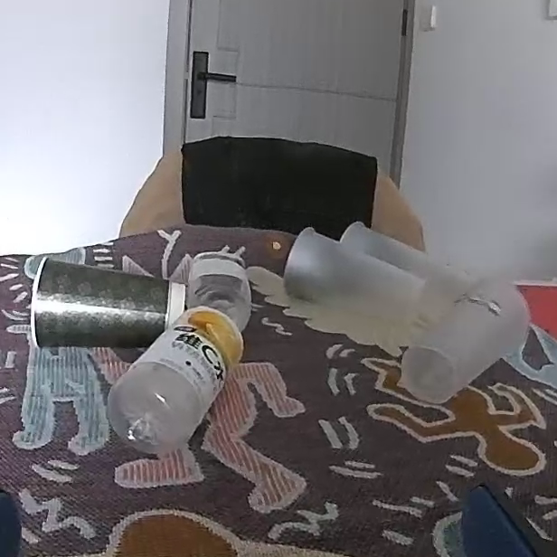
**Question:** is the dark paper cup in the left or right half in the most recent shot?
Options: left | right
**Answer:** left

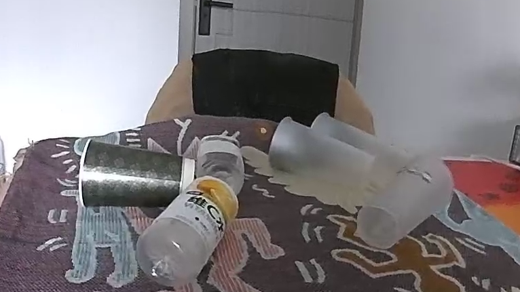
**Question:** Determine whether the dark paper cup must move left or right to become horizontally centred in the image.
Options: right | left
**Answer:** right

